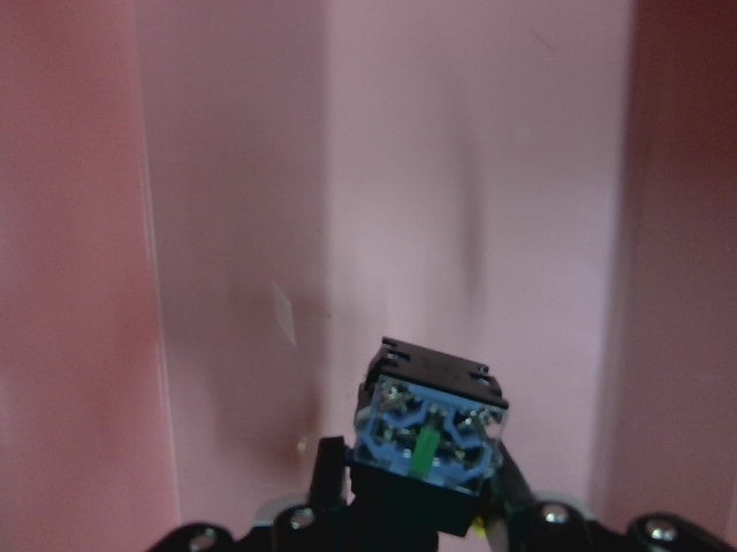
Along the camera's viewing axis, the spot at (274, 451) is 0.195 m out.
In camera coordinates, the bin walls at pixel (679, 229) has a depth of 0.183 m.
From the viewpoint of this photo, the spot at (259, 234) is 0.178 m away.
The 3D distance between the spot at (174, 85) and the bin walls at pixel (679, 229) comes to 0.174 m.
